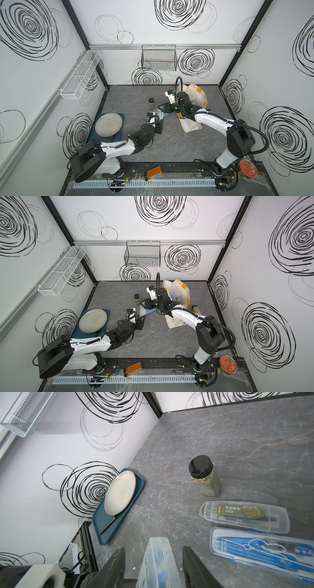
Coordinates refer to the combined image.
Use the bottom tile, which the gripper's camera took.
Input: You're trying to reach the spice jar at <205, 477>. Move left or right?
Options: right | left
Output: right
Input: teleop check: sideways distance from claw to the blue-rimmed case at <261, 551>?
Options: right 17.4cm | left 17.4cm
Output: right 17.4cm
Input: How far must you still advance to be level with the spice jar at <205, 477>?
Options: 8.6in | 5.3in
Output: 5.3in
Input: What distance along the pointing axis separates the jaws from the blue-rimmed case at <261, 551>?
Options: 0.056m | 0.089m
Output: 0.056m
